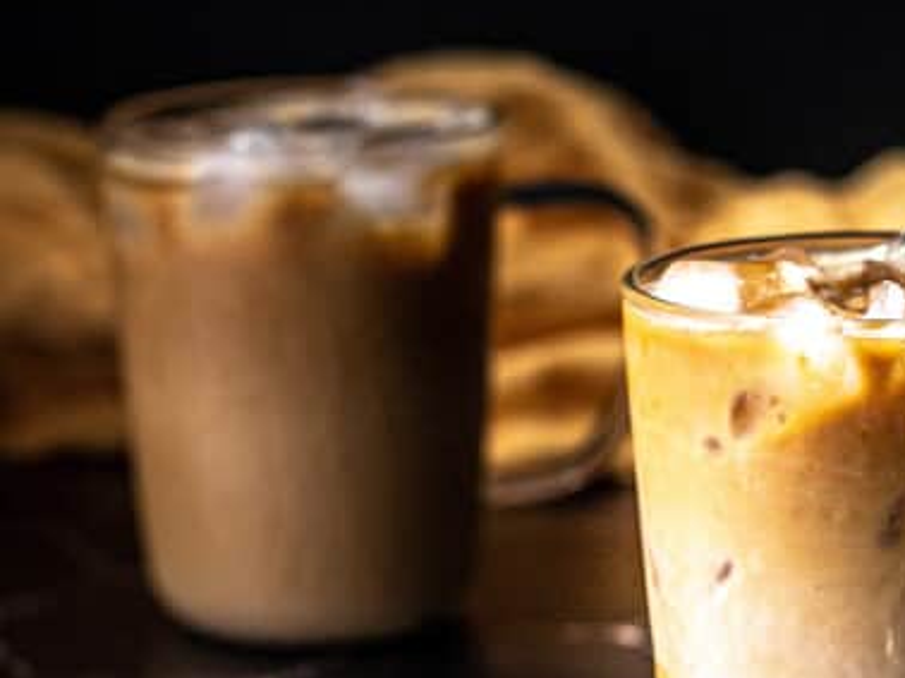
The image puts the clear glass mug at <901, 588> at a depth of 76 centimetres.
Looking at pixel <834, 82> and the blurred glass mug in background at <314, 350>, the camera sits closer to the blurred glass mug in background at <314, 350>.
Given the glass rim at <855, 327> and pixel <298, 662>, the farther one from the lens is pixel <298, 662>.
